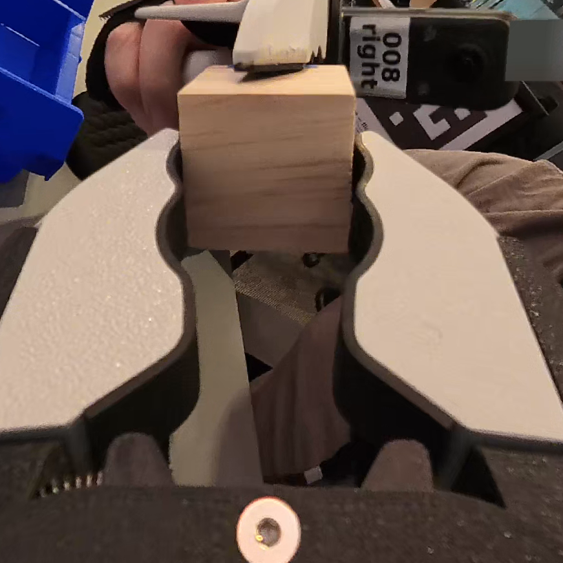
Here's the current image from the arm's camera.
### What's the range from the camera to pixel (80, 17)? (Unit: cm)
Approx. 44.5 cm.

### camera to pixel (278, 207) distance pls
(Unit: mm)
Approx. 119 mm.

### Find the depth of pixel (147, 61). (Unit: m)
Approx. 0.205 m.

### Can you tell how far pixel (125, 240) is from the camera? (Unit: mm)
Approx. 90 mm.

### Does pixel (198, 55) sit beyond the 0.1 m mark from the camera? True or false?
True.

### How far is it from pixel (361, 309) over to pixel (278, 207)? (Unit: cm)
Approx. 4.5 cm.

